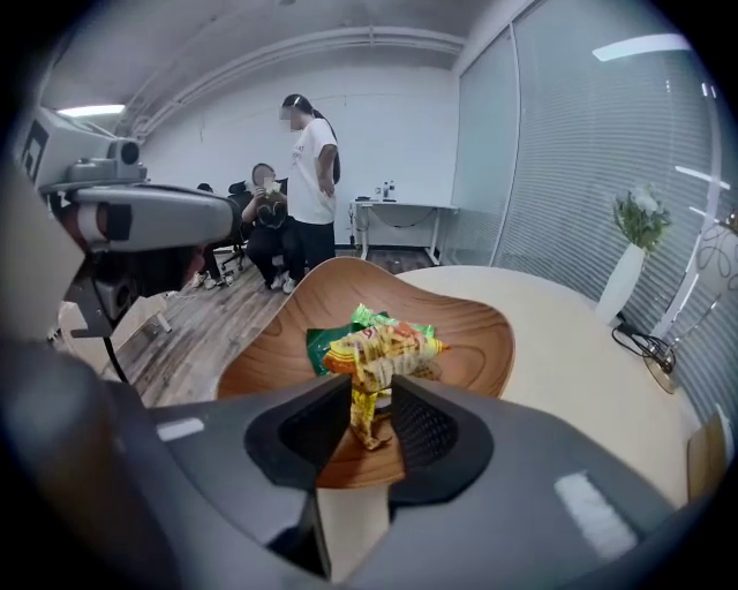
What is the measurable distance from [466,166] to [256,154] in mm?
2640

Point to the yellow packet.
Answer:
(386, 345)

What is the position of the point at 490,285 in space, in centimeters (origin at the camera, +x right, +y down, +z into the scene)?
(28.5, -1.5, 37.4)

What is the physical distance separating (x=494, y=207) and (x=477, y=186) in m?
0.356

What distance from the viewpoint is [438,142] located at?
157.2 cm

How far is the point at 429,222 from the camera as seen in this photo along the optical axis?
213.3 centimetres

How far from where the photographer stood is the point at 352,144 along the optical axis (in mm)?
1707

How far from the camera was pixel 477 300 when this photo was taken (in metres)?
0.322

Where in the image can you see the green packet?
(326, 343)

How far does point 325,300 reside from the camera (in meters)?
0.234

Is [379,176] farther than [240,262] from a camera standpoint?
No

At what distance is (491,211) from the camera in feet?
3.726

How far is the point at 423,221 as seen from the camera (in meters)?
2.130

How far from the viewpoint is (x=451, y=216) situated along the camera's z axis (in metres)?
1.899

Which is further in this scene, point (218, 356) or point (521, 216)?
point (218, 356)

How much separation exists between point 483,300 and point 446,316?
0.184 m

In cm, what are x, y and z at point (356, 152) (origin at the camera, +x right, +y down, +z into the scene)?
(-18.8, -165.9, 175.1)

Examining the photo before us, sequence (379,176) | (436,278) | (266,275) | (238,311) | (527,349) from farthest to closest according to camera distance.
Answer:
(379,176)
(266,275)
(238,311)
(436,278)
(527,349)

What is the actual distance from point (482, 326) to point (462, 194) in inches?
77.06
